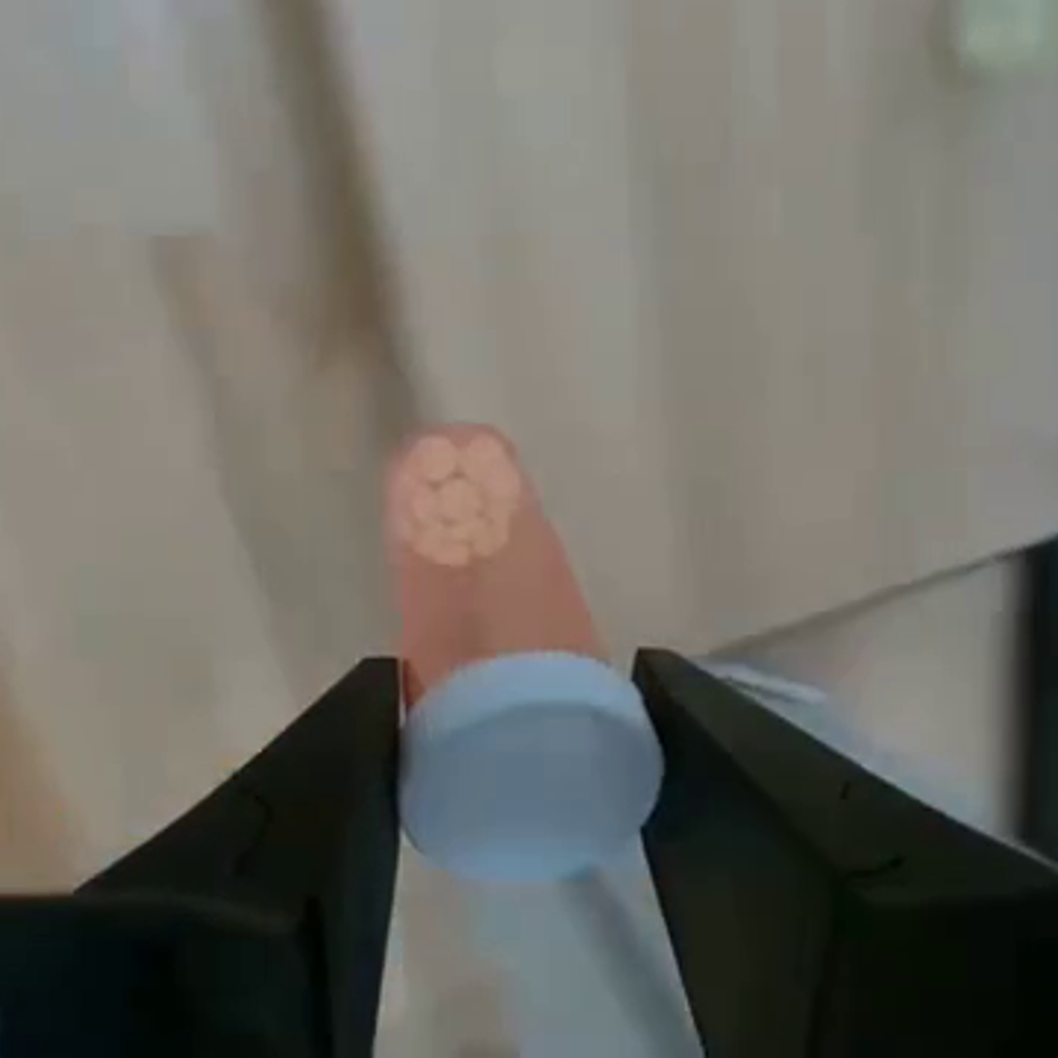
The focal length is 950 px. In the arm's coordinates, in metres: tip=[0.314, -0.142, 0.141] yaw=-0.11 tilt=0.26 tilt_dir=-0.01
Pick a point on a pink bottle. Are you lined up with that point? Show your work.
Pink bottle: at (459, 559)
Where the gripper would land: (505, 694)
Error right in the image ≈ -0.004 m
Error up in the image ≈ 0.015 m
Image right, in the arm's axes = (cos(yaw), sin(yaw)) = (cos(-0.11), sin(-0.11)) = (0.994, -0.110)
Image up, in the arm's axes = (-sin(yaw), cos(yaw)) = (0.110, 0.994)
Move = error right · image right + error up · image up = -0.004 · (0.994, -0.110) + 0.015 · (0.110, 0.994) = (-0.002, 0.015) m
Target = tip + move = (0.314, -0.142) + (-0.002, 0.015) = (0.312, -0.127) m
Distance to move = √((-0.002)² + 0.015²) = 0.015 m
Lined up (within 0.02 m)? 0.015 < 0.02, so yes
